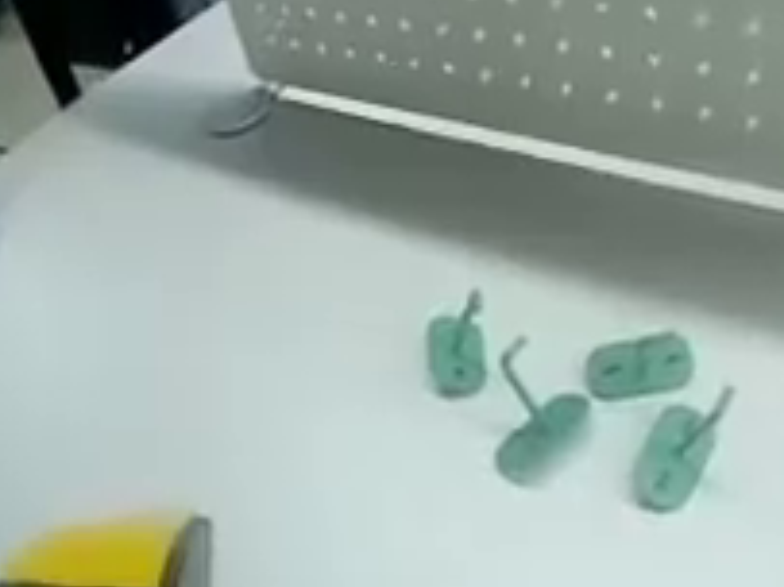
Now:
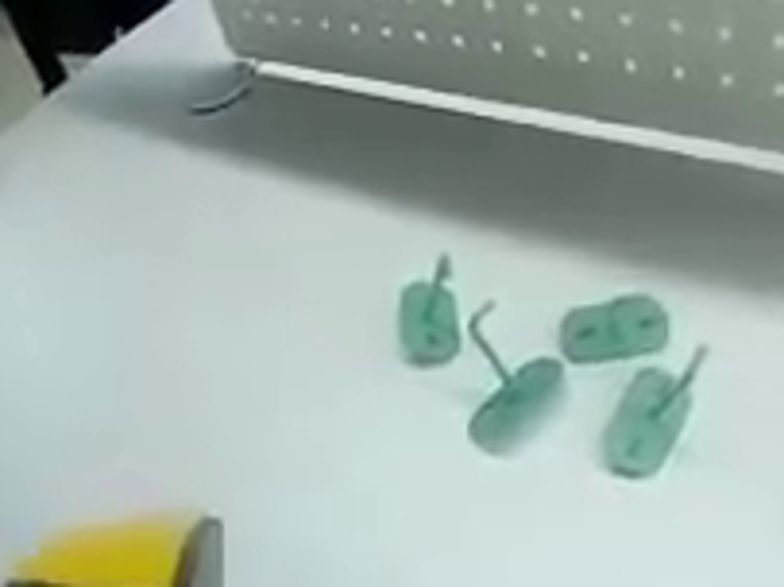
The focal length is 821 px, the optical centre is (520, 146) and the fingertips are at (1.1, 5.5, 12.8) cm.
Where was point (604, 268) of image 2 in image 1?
[627, 305]
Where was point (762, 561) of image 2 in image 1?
out of view
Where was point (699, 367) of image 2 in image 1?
[726, 406]
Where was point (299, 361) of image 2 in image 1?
[323, 387]
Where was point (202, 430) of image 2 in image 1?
[224, 449]
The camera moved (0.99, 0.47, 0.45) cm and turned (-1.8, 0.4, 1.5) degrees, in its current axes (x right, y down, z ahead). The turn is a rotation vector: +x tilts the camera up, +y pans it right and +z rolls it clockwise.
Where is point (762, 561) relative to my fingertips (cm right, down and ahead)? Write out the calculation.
In image 1: out of view, so can't triangulate
Depth ≈ 24.3 cm
Right of the camera ≈ 8.2 cm
Down from the camera ≈ 14.0 cm
Offset = (right, down, depth) − fingertips = (8.2, 14.0, 24.3) − (1.1, 5.5, 12.8) = (7.1, 8.5, 11.5) cm
Is that point where the fingertips would close? no
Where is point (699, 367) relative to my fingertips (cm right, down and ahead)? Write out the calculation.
In image 1: (726, 406)
Lens distortion: too large to triangulate
Depth ≈ 31.4 cm
Right of the camera ≈ 7.1 cm
Down from the camera ≈ 8.9 cm
Offset = (right, down, depth) − fingertips = (7.1, 8.9, 31.4) − (1.1, 5.5, 12.8) = (6.0, 3.4, 18.6) cm
Is that point where the fingertips would close? no
